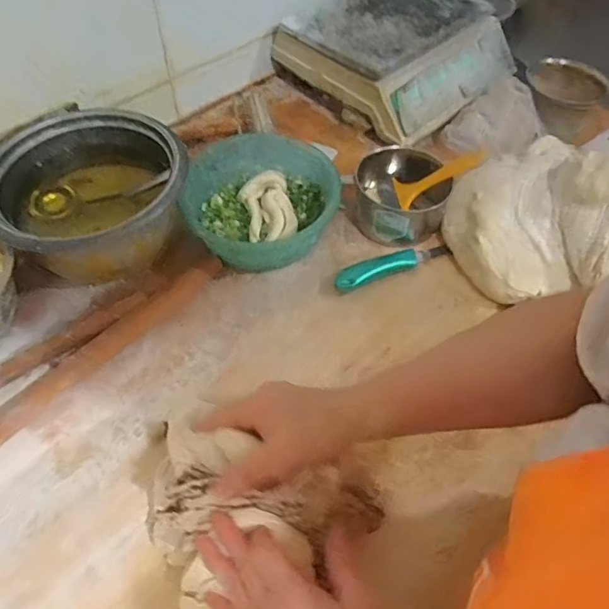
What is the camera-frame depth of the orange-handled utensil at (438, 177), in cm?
69.4
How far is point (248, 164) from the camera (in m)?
0.65
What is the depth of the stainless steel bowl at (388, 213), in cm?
71.7
